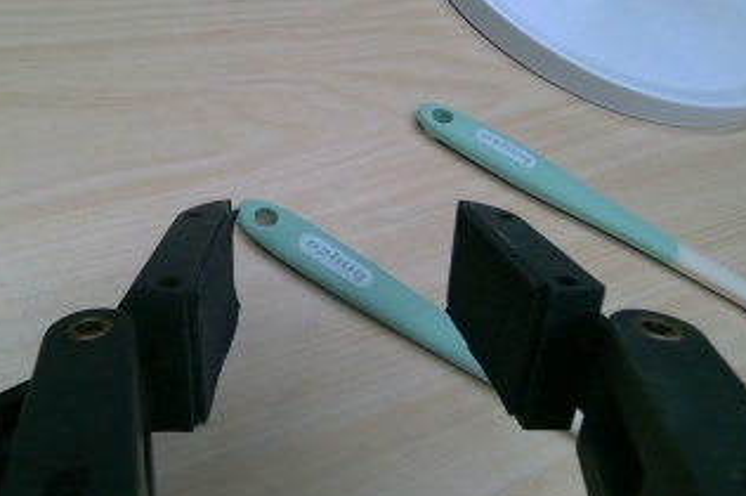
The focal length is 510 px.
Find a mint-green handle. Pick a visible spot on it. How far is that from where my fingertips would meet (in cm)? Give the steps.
Where the fingertips would meet: at (357, 252), depth ≈ 11.2 cm
Mint-green handle: at (489, 149), depth ≈ 18.7 cm
Forward = object depth - fingertip depth = 18.7 - 11.2 = 7.5 cm
Right of the fingertips ≈ 5.5 cm
Down from the fingertips ≈ -3.6 cm
Total distance = sqrt(forward^2 + right^2 + down^2) = sqrt(7.5^2 + 5.5^2 + (-3.6)^2) = 10.0 cm
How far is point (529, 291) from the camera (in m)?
0.08
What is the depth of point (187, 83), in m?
0.18
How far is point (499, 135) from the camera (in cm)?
19.1
